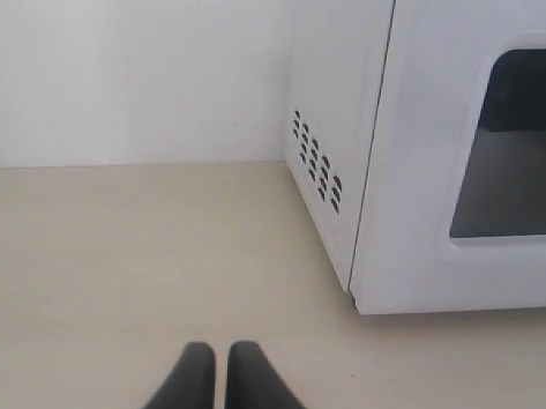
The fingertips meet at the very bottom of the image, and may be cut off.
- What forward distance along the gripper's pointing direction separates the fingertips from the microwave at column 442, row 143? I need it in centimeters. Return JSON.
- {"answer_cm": 23.1}
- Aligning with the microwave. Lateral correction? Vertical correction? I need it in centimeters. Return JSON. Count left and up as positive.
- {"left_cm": -12.2, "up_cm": 1.4}
